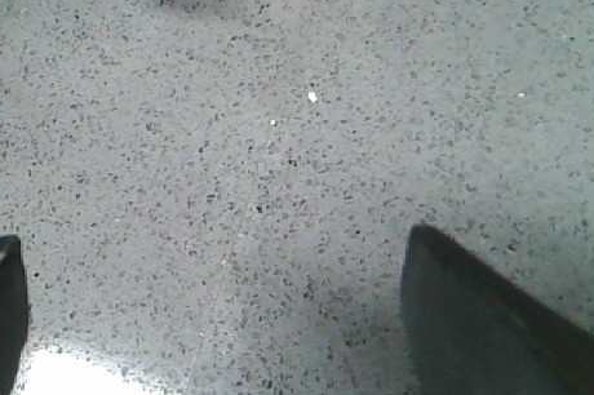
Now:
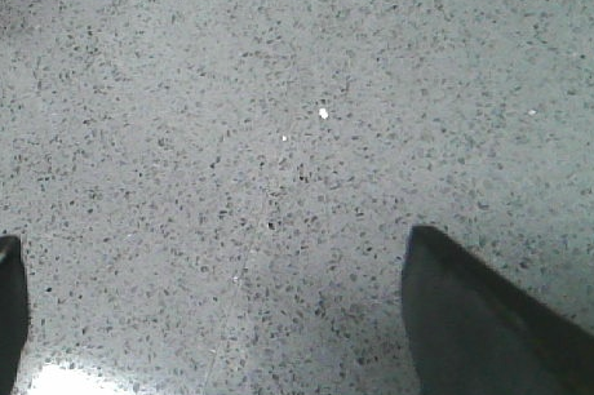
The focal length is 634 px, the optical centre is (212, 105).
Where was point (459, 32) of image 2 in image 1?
[448, 15]
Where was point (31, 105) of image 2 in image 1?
[18, 89]
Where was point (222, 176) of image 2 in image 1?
[210, 160]
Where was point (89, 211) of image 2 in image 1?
[77, 195]
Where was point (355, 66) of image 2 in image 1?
[344, 49]
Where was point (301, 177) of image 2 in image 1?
[290, 161]
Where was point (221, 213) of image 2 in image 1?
[209, 197]
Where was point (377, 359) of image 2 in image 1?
[365, 341]
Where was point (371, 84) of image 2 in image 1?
[360, 67]
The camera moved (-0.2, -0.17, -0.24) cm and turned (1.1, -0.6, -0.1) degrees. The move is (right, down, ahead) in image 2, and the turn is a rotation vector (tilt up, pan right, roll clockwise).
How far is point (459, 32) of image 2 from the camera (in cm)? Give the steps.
In image 1: (448, 15)
Lens distortion: small
Corrected for the turn = (448, 15) rotated by (-1.1, 0.6, 0.1) degrees = (455, 27)
Disparity in y = 27 - 32 = -5 px, too small to triangulate
Estimated depth ≈ 28.3 cm
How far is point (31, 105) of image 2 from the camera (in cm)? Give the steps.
In image 1: (18, 89)
Lens distortion: small
Corrected for the turn = (18, 89) rotated by (-1.1, 0.6, 0.1) degrees = (25, 101)
Disparity in x = 25 - 31 = -6 px, too small to triangulate
Estimated depth ≈ 32.7 cm
